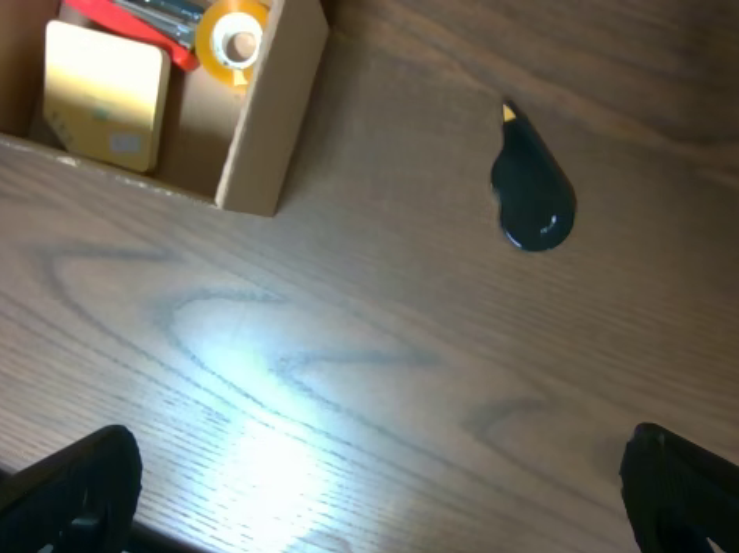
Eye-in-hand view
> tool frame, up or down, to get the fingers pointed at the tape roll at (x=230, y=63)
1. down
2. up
2. up
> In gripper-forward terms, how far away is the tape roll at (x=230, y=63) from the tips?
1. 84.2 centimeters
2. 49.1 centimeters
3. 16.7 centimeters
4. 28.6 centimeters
4. 28.6 centimeters
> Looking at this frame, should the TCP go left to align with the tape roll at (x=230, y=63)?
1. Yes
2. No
1. Yes
